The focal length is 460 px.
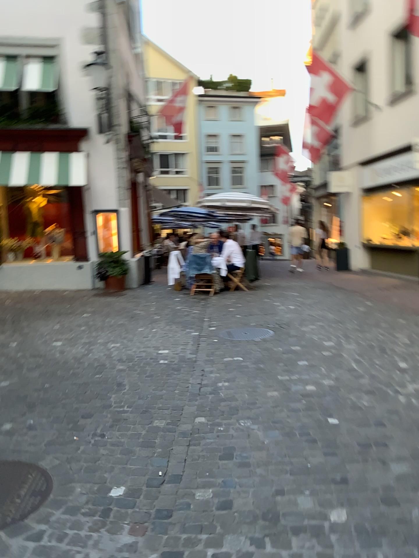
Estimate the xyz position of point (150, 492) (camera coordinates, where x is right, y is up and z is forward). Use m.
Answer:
(-0.30, -1.14, 2.39)

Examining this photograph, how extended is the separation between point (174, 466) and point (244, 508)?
0.56 metres

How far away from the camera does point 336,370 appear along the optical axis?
13.8 ft

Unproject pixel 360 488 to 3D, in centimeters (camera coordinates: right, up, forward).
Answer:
(77, -110, 235)

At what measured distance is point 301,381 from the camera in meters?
3.98

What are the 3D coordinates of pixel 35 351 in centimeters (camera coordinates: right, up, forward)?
(-188, -84, 499)

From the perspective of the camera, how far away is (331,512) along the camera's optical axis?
217 cm

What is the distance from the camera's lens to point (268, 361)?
4.61m

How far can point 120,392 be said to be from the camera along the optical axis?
3.86 meters

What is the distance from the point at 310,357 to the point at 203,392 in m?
1.35

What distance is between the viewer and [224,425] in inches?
125

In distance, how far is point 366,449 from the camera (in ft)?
9.04

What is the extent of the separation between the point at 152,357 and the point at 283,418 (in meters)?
1.97

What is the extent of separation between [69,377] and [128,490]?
1997mm

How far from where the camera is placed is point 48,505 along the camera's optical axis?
2260 mm

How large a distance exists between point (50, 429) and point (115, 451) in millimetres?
581

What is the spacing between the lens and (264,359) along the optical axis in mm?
4691
